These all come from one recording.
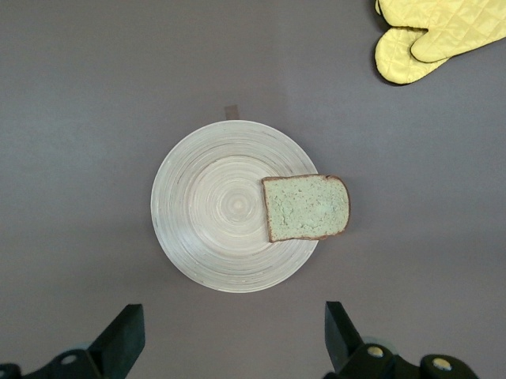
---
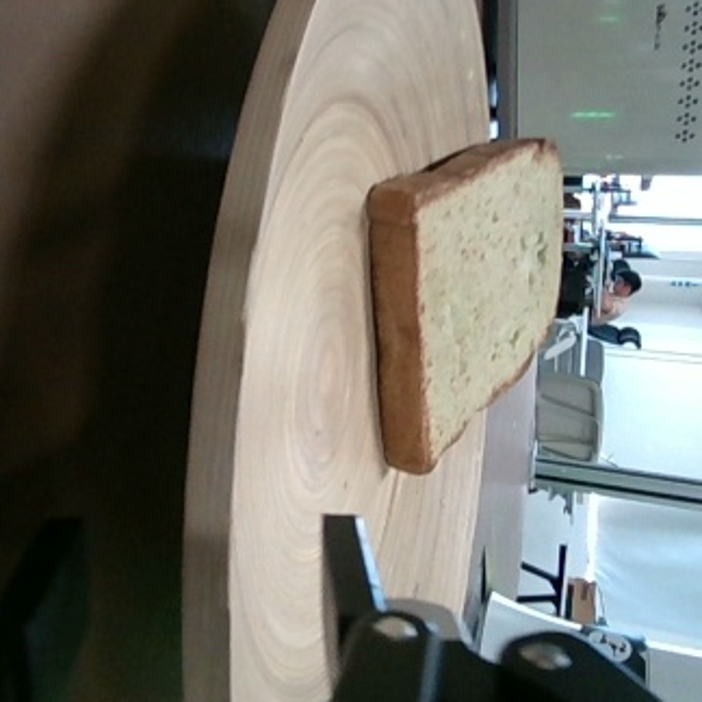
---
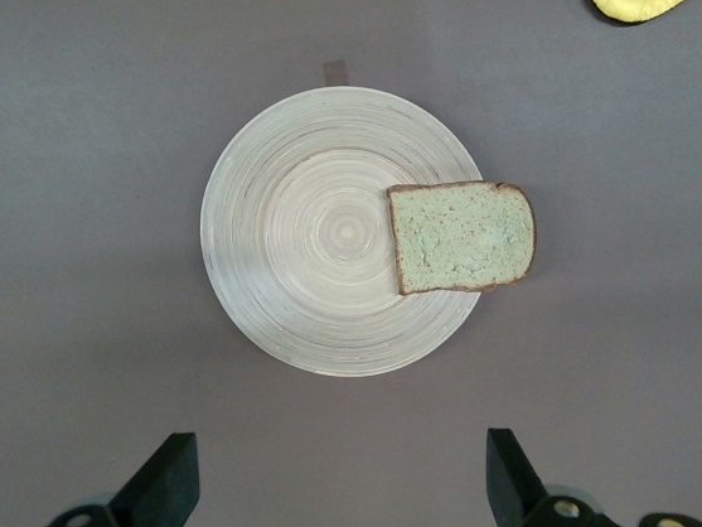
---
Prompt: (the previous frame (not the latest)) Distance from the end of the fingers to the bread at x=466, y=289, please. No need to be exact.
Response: 18cm

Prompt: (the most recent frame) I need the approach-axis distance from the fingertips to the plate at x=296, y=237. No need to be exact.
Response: 37cm

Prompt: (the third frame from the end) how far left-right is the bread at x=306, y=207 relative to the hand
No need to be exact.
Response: 9cm right

